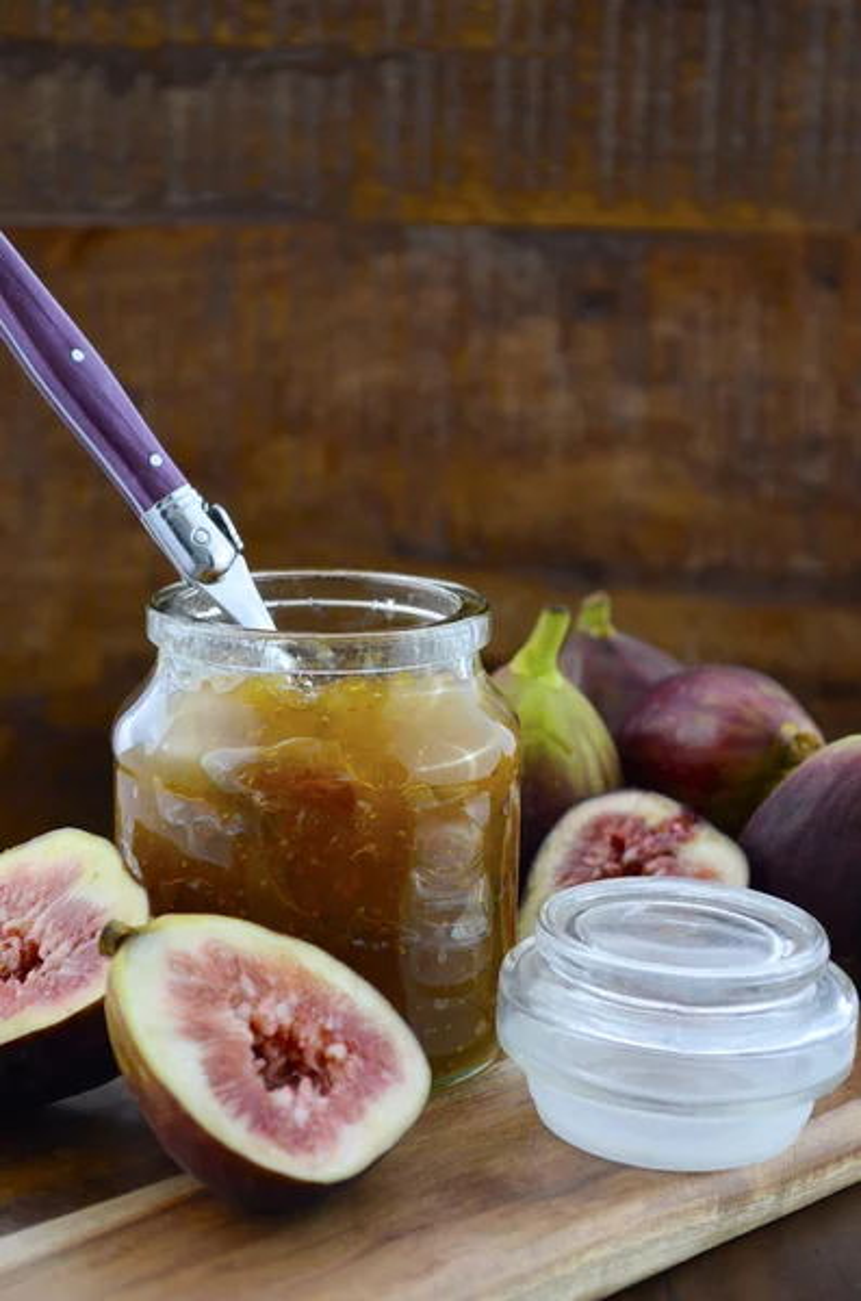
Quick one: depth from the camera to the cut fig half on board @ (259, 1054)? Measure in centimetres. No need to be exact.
48 centimetres

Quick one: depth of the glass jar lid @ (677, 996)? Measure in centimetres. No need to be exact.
49 centimetres

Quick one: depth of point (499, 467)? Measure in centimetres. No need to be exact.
74 centimetres

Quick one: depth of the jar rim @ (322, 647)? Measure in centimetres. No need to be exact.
51 centimetres

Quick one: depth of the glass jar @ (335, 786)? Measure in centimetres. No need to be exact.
50 centimetres

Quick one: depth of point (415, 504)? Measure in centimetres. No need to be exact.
74 centimetres

